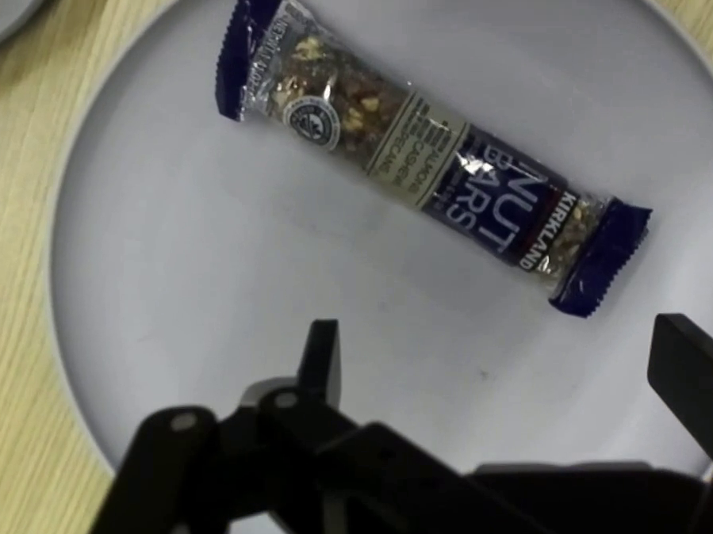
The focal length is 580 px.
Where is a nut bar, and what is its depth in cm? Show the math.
Pixel: (562, 232)
Edge pixels: (225, 37), (621, 267)
Apparent size = sqrt((621 - 225)**2 + (267 - 37)**2) = 458 px
Physical size ~ 16.0 cm
Distance = focal length * physical size / apparent size = 580 * 16.0 / 458 = 20.3 cm
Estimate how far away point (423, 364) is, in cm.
22.9
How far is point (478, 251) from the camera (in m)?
0.220
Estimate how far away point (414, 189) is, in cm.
19.8
